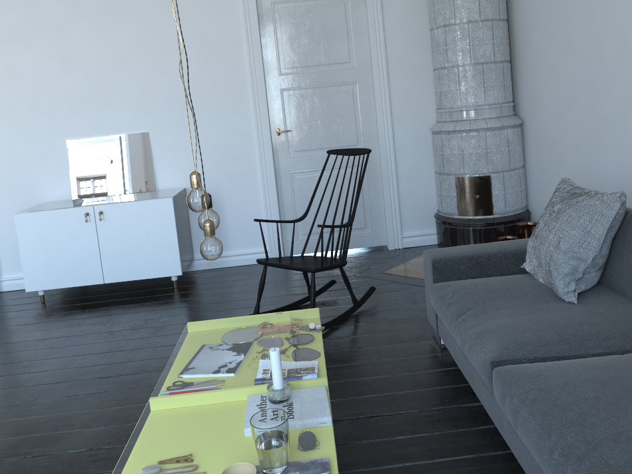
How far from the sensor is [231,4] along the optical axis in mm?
4714

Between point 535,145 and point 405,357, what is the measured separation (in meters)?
2.16

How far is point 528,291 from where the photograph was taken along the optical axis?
2701 mm

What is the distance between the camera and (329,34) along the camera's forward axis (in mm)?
4847

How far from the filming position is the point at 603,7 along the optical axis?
10.2 ft

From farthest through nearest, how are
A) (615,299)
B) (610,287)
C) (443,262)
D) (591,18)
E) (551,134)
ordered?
(551,134) > (591,18) > (443,262) > (610,287) > (615,299)

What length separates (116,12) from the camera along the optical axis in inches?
185

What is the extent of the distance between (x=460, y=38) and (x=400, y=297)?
1.97 metres

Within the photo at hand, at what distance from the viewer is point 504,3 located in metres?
4.29

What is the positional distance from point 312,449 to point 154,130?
23.5 ft

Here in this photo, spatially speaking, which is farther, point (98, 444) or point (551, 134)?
point (551, 134)

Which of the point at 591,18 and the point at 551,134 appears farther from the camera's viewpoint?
the point at 551,134

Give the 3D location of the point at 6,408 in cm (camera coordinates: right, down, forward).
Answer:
(-151, 83, 301)

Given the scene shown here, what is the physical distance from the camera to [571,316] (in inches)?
93.4

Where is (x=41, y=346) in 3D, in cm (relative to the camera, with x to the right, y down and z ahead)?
(-171, 67, 378)

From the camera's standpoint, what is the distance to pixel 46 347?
376cm

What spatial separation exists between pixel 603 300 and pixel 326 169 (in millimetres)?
2951

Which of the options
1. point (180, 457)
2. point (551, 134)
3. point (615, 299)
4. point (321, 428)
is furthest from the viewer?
point (321, 428)

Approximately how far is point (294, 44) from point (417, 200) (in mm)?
1722

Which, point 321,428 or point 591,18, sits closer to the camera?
point 591,18

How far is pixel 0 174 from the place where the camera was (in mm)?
4955

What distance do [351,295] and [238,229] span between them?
169 centimetres

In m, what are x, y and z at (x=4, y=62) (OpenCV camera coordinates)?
(-2.59, -1.45, 4.75)
